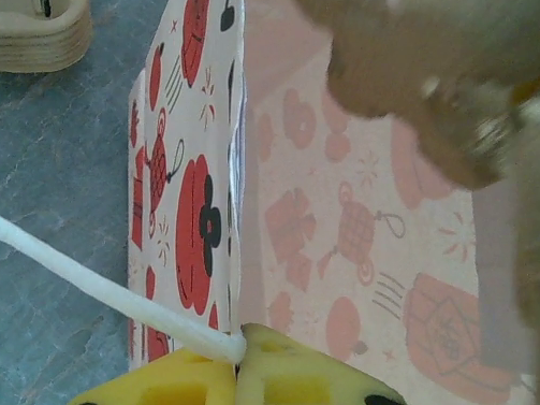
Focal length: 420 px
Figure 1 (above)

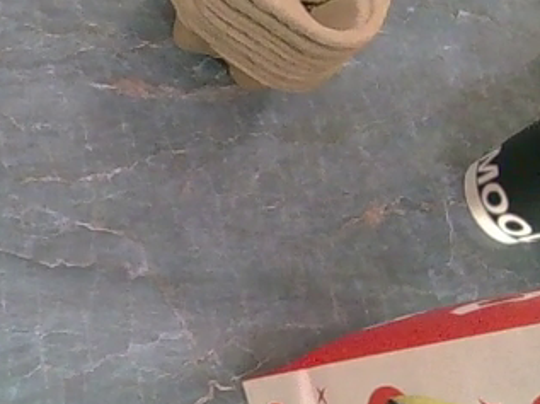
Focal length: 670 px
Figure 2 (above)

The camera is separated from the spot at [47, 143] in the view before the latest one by 32.9cm.
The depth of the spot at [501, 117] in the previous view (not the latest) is 9.3cm.
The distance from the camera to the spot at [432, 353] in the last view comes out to 23.2cm.
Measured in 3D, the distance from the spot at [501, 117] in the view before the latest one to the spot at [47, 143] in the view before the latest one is 33.2cm.
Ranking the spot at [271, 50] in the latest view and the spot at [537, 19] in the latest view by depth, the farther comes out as the spot at [537, 19] in the latest view.
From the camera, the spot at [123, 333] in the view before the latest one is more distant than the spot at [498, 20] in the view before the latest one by 23.9cm.
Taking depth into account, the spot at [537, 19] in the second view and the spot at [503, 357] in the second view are 45.3cm apart.
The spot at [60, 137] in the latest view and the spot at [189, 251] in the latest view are 8.9cm apart.
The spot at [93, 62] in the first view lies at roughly 35.9cm from the camera.
